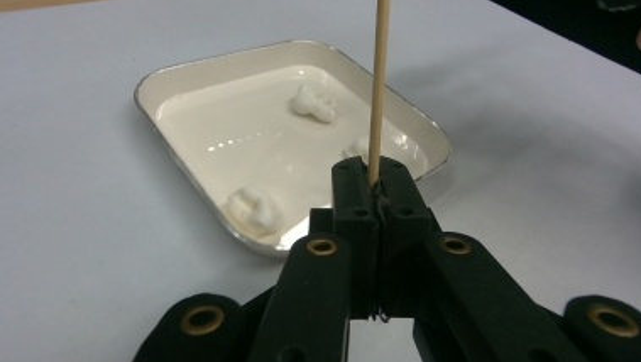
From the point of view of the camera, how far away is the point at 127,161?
0.196m

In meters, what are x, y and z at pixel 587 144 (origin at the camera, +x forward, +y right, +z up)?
(0.288, 0.216, 0.029)

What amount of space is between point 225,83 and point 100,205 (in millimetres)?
116

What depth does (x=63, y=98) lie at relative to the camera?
219 millimetres

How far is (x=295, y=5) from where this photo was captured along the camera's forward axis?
0.360 meters

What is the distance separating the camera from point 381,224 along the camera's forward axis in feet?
0.258

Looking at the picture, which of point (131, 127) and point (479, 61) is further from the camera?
point (479, 61)

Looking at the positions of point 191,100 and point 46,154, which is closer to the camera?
point 46,154

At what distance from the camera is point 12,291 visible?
144 millimetres

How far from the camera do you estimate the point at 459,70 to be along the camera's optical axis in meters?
0.331

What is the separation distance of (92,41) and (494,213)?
29.7cm

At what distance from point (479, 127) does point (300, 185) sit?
0.157m

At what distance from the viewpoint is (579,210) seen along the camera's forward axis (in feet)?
0.761

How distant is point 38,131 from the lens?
19.9 cm

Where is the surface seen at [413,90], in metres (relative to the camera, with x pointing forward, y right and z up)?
(0.293, 0.075, 0.073)

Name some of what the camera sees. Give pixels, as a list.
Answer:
- upright skewer (381, 66)

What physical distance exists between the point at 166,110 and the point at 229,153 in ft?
0.169
